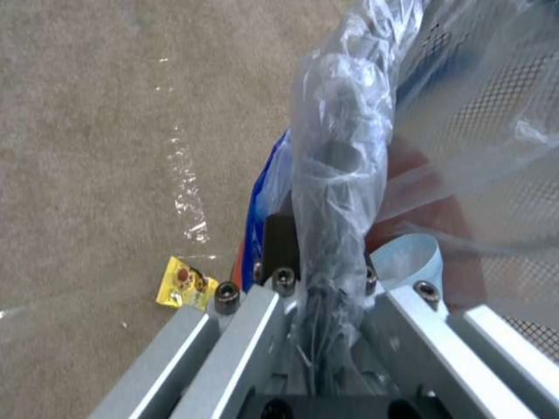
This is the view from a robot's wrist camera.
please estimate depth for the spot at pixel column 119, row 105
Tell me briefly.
About 500 millimeters.

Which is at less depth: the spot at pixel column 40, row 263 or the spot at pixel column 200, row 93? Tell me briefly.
Going with the spot at pixel column 40, row 263.

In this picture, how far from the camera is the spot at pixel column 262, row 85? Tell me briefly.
Depth: 637 millimeters.

